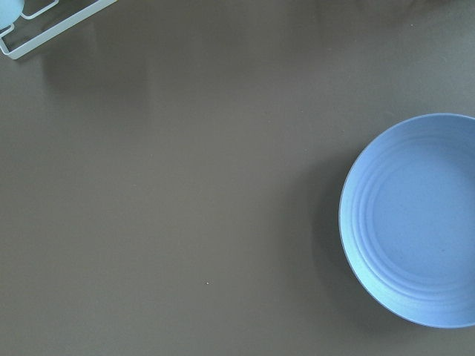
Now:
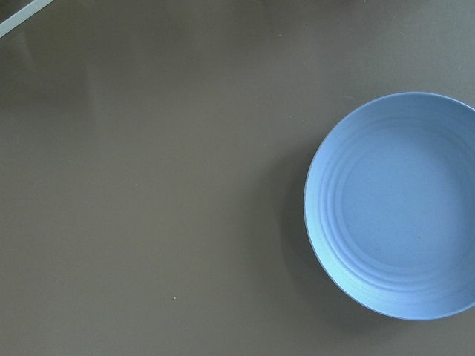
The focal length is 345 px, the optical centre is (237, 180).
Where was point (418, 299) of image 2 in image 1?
[438, 308]
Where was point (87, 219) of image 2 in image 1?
[134, 202]
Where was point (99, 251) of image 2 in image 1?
[142, 233]
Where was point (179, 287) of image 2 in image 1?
[213, 273]
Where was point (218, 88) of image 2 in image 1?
[267, 93]
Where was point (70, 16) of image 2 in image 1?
[137, 13]
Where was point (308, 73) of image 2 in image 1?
[352, 86]
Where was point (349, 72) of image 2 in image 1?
[391, 89]
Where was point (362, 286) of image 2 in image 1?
[385, 291]
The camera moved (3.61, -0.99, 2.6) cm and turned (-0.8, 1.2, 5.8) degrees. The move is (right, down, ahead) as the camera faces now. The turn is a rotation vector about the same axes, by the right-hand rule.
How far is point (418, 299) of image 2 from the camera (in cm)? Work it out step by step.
In image 1: (438, 308)
Lens distortion: small
With the camera's turn undone = (438, 308) rotated by (0.8, -1.2, -5.8) degrees = (439, 281)
Shift in x = 439 − 418 = 21 px
Pixels from centre = 439 − 237 = 202 px
Depth = (focal length × move right − pixels from centre × move ahead) ÷ shift = (345 × 3.61 − 202 × 2.6) ÷ 21 = (1245.45 − 525.2) ÷ 21 = 720.25 ÷ 21 = 34.3 cm
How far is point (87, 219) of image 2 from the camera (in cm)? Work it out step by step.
In image 1: (134, 202)
Lens distortion: small
With the camera's turn undone = (134, 202) rotated by (0.8, -1.2, -5.8) degrees = (129, 208)
Shift in x = 129 − 87 = 42 px
Pixels from centre = 129 − 237 = -108 px
Depth = (focal length × move right − pixels from centre × move ahead) ÷ shift = (345 × 3.61 − (-108) × 2.6) ÷ 42 = (1245.45 − (-280.8)) ÷ 42 = 1526.25 ÷ 42 = 36.3 cm
